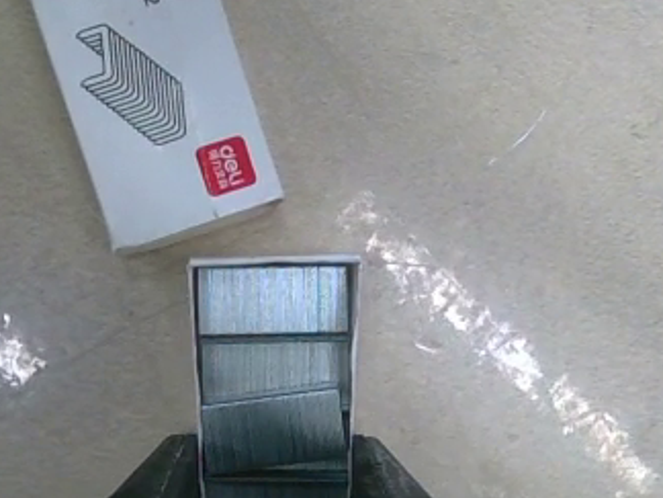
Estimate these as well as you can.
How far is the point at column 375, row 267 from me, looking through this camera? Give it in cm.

15.4 centimeters

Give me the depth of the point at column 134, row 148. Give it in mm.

135 millimeters

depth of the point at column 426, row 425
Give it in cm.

15.3 centimeters

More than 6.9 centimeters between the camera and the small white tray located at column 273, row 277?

yes

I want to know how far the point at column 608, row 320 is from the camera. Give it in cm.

15.8 centimeters

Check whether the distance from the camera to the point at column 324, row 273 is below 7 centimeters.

no

